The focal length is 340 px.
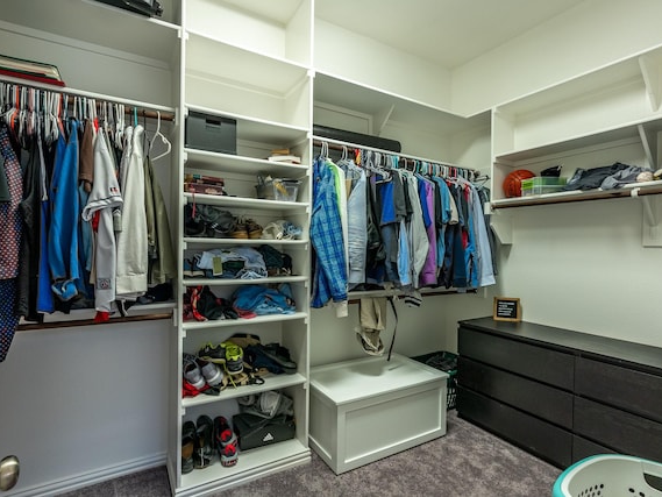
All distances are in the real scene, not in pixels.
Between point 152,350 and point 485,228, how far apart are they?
2362 millimetres

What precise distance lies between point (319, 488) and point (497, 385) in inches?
50.5

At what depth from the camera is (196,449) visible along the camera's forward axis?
1779 millimetres

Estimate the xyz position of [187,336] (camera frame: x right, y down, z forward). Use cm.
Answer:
(-83, 51, 196)

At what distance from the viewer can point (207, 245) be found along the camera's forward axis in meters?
1.99

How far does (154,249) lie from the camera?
5.11 ft

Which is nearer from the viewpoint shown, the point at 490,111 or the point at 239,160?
the point at 239,160

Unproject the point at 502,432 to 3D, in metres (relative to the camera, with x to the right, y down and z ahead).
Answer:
(1.09, 1.18, 2.21)

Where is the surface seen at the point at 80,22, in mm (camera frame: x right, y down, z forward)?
(-1150, -1037, 1537)

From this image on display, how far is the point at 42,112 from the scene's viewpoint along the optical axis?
4.63ft

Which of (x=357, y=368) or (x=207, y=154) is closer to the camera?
(x=207, y=154)

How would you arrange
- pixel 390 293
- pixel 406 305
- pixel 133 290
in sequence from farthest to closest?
pixel 406 305 > pixel 390 293 > pixel 133 290

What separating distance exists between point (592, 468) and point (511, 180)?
6.19ft

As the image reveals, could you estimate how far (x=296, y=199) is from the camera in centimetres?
202

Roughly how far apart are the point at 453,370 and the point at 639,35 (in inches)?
97.1

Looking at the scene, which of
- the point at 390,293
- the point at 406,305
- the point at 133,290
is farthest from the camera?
the point at 406,305

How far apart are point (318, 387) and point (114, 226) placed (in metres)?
1.40

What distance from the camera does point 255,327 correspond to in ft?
7.19

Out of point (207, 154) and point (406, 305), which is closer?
point (207, 154)

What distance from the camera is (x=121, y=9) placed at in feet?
4.82

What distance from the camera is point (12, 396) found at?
1.58 meters

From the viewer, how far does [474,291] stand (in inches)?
107

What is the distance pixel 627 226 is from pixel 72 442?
10.9 feet
